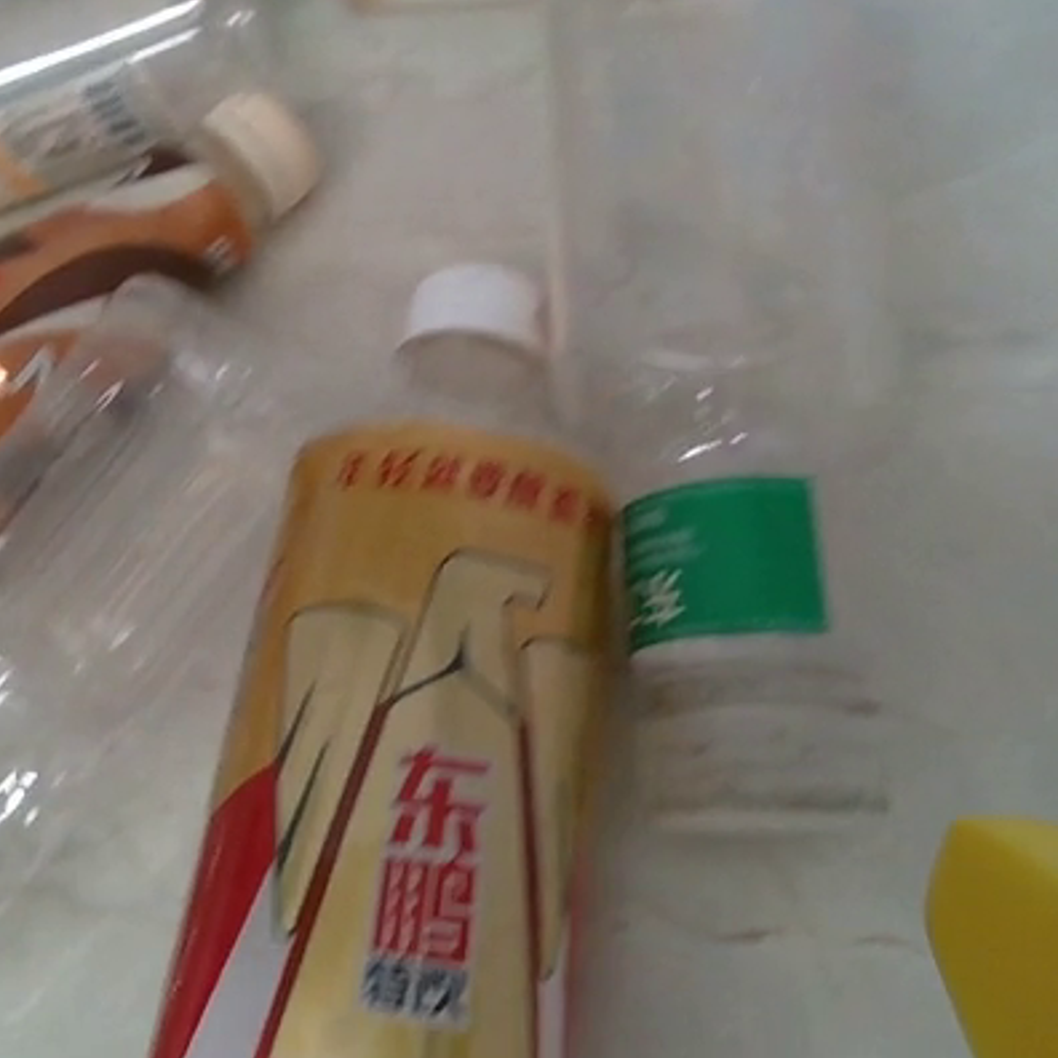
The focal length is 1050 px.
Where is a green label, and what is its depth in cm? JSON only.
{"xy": [722, 586], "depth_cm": 17.3}
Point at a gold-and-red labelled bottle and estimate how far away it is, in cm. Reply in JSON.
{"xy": [415, 773], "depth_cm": 15.8}
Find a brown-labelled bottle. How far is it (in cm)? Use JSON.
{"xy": [1, 359], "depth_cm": 23.5}
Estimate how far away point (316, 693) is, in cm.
16.6
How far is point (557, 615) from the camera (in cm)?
17.4
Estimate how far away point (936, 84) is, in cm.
25.0
